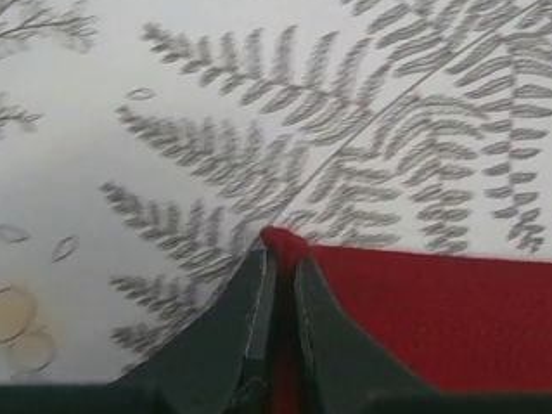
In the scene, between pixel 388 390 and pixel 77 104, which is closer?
pixel 388 390

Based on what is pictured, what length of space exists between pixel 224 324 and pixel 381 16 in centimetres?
9.1

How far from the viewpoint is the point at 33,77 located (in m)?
0.153

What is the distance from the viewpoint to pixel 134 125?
6.10 inches

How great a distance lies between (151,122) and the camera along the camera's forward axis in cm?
15.5

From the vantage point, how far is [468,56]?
0.529 ft

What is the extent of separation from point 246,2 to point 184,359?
9.6 centimetres

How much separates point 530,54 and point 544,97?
11 mm

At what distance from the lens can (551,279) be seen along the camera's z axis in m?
0.161

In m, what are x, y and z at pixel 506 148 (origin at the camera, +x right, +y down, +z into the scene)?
(0.055, -0.014, 0.162)

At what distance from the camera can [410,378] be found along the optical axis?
8.3cm

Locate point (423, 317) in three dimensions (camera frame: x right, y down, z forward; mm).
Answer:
(34, 26, 158)

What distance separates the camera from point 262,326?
0.334 ft

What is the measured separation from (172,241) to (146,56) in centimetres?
4.3

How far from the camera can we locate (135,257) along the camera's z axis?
15.5 cm

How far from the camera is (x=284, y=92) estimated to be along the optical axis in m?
0.158

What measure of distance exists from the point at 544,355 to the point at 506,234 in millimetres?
30

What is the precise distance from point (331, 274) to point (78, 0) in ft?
0.280

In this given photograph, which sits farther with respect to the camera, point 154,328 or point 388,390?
point 154,328

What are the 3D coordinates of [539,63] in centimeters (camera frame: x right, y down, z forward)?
(6.4, -3.5, 16.2)

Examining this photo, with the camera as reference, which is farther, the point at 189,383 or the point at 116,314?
the point at 116,314
